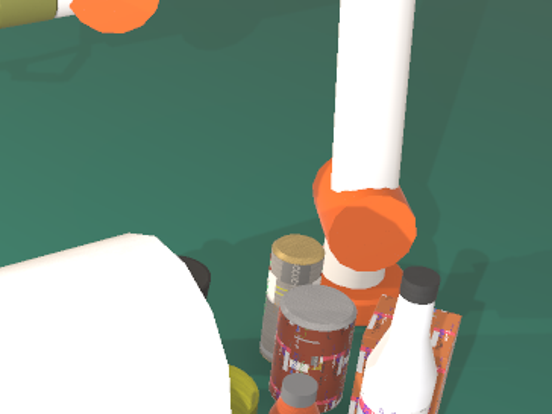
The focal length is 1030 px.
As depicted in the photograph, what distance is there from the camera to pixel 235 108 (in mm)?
1612

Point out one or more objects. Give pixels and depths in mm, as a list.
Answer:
- bottle (395, 401): 837 mm
- can (314, 340): 953 mm

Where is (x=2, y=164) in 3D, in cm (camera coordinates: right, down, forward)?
(-36.4, -5.6, 137.8)

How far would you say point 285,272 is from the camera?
1005mm

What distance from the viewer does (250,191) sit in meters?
1.384

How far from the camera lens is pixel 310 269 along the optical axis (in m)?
1.003

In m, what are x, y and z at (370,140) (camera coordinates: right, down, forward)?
(0.096, -0.067, 1.052)

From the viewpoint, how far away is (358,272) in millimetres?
1132

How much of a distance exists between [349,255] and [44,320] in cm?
75.3

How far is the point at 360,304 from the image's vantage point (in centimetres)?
112.3

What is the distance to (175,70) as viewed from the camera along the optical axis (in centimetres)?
171.8

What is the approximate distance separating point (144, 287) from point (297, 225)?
93.6 cm

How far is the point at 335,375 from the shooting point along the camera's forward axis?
0.984m
